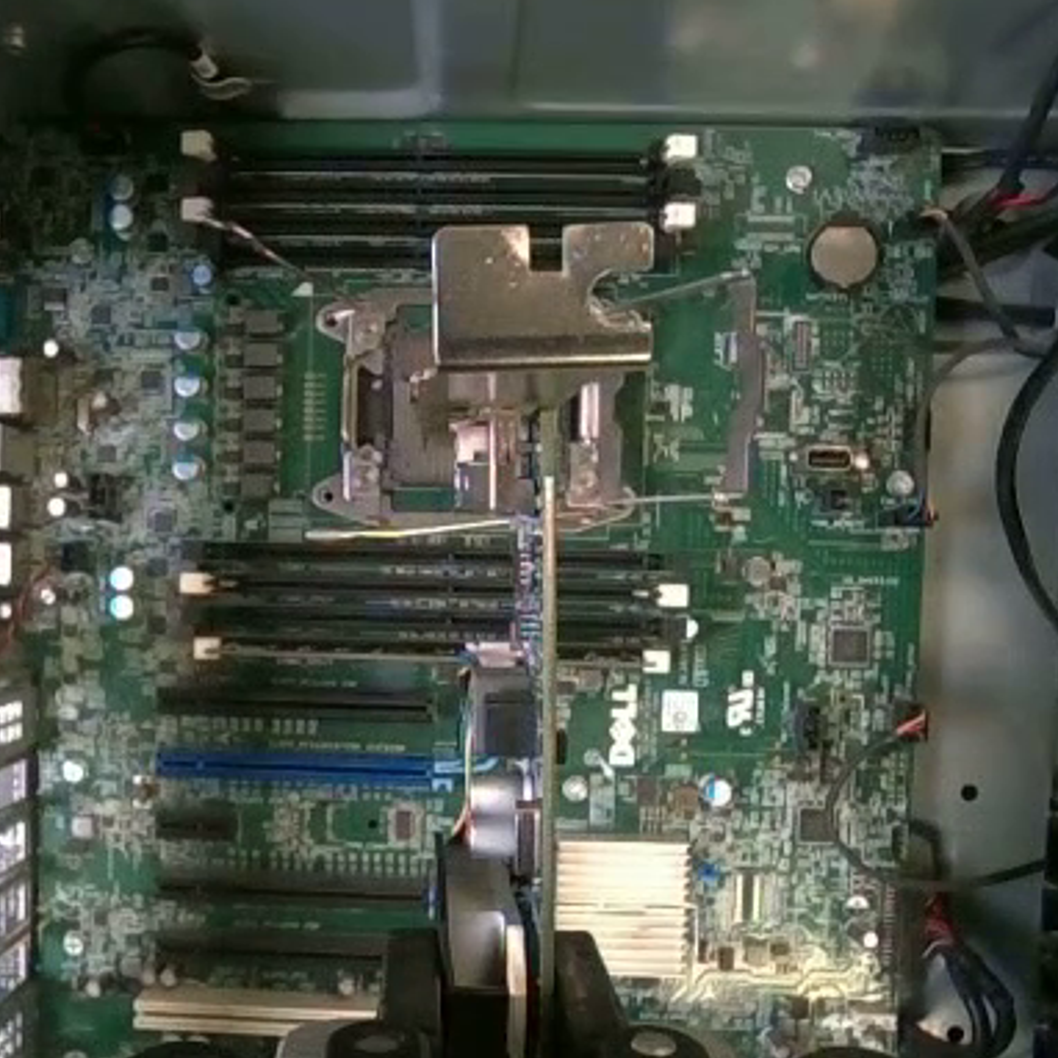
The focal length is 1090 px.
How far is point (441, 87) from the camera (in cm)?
32.6
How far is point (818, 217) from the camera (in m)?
0.337
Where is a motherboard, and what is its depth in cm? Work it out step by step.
Pixel: (314, 455)
Edge pixels: (16, 605), (919, 591)
Size in pixels = sqrt((919 - 16)^2 + (605 - 591)^2) = 903 px
True size ≈ 28.9 cm
Distance = focal length * true size / size in pixels = 1090 * 28.9 / 903 = 34.9 cm
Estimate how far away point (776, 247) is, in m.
0.338
